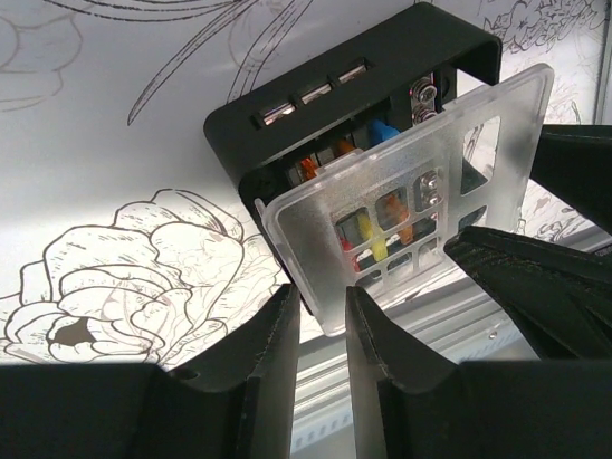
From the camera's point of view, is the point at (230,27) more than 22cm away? No.
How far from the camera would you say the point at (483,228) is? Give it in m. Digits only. 0.125
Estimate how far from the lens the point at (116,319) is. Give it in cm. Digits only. 17.5
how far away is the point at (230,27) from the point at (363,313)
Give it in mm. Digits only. 85
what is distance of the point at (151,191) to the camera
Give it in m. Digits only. 0.144
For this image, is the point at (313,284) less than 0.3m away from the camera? Yes.
